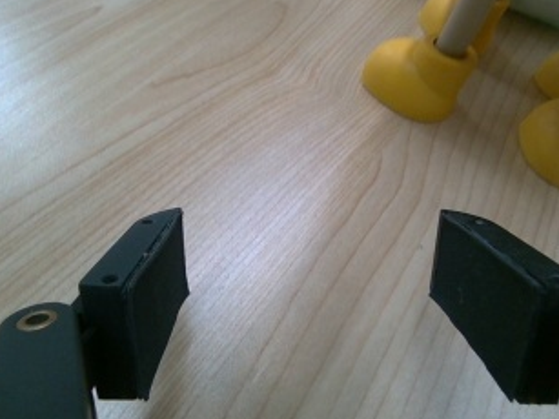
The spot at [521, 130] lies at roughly 18.5 centimeters from the camera.
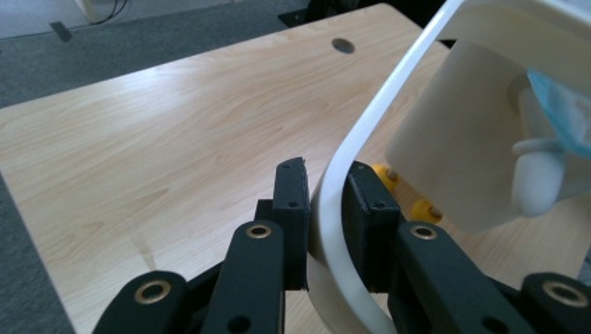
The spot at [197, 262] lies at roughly 30.6 centimeters from the camera.
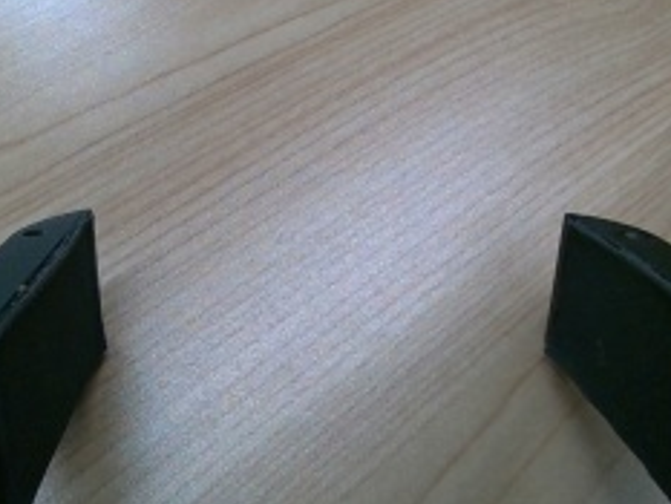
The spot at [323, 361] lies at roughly 10.3 centimeters from the camera.
